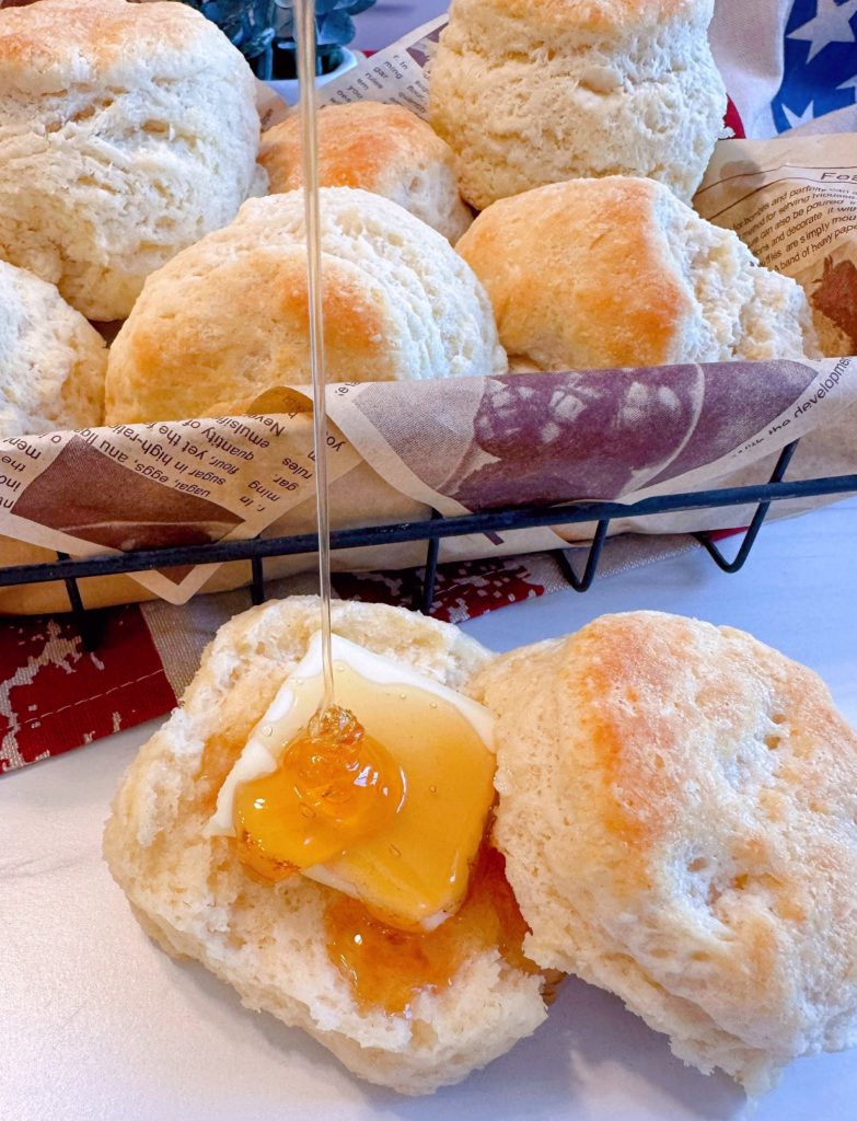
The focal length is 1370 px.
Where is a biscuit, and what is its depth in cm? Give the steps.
Location: (292, 909)
Edge pixels: (201, 663), (407, 1090)
Apparent size = sqrt((407 - 201)^2 + (1090 - 663)^2) = 474 px
Actual size: about 6.3 cm
Depth = focal length * actual size / apparent size = 1370 * 6.3 / 474 = 18.2 cm
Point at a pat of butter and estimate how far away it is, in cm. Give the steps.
Location: (425, 761)
Edge pixels: (311, 640), (461, 900)
Apparent size = sqrt((461 - 311)^2 + (900 - 640)^2) = 300 px
Actual size: about 3.9 cm
Depth = focal length * actual size / apparent size = 1370 * 3.9 / 300 = 17.8 cm
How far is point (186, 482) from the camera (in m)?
0.198
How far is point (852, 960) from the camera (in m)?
0.165
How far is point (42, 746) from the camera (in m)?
0.209
